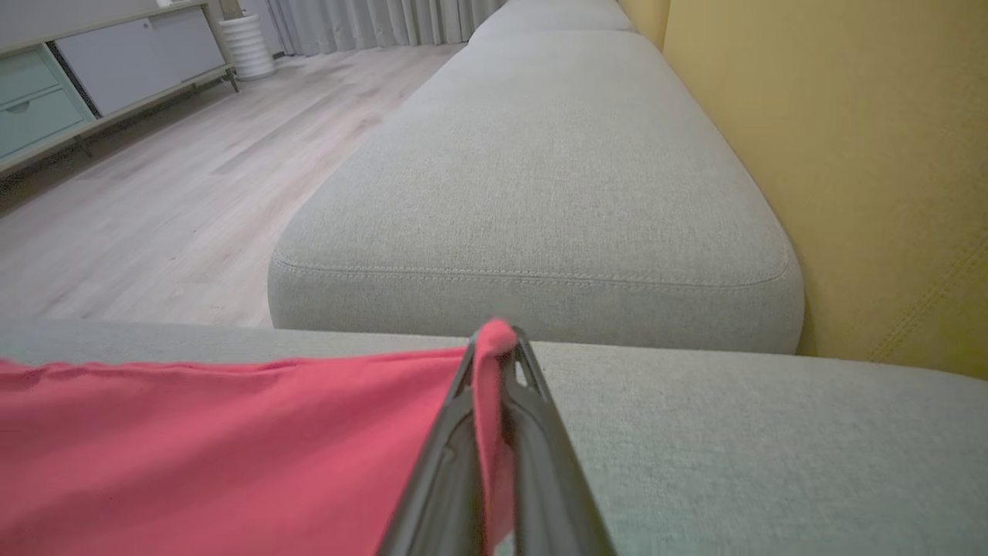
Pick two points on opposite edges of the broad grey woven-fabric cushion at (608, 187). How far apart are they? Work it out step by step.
Physical span ≈ 49.4 cm
Edges: (333, 174), (761, 195)
Apparent span = √((761 - 333)² + (195 - 174)²) = 429 px
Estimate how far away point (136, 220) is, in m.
1.22
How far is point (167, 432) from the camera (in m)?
0.19
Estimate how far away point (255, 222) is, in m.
1.14
